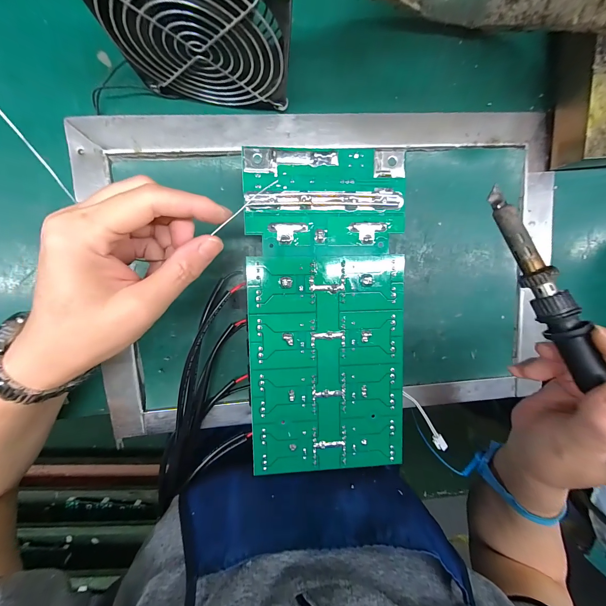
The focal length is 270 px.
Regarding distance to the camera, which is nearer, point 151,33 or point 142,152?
point 151,33

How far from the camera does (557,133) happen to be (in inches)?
10.14

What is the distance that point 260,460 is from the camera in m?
0.226

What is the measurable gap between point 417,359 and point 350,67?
0.971ft

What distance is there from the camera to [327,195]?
0.208 m

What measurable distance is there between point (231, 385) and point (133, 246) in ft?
0.504

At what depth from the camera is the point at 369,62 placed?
246 millimetres

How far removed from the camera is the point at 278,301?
215mm

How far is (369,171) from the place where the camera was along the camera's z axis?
0.693ft

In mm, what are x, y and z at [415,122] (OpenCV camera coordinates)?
(106, -170, 252)

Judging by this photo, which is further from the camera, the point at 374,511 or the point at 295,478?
the point at 295,478

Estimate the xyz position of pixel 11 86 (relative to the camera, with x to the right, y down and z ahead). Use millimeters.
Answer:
(-242, -181, 220)

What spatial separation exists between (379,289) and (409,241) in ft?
0.289

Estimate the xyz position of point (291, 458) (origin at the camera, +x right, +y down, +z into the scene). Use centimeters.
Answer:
(-1.0, 13.1, 23.0)

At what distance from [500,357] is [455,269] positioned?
10.7cm

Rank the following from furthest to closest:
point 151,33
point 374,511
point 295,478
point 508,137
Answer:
point 508,137, point 295,478, point 374,511, point 151,33

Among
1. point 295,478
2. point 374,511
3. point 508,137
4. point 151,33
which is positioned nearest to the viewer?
point 151,33

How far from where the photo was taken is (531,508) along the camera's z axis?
23.3 cm

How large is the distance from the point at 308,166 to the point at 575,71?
0.844ft

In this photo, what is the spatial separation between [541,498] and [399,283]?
214 mm

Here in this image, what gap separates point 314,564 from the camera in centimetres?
18.8

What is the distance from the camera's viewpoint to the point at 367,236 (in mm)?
215

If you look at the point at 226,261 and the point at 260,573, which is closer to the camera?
the point at 260,573
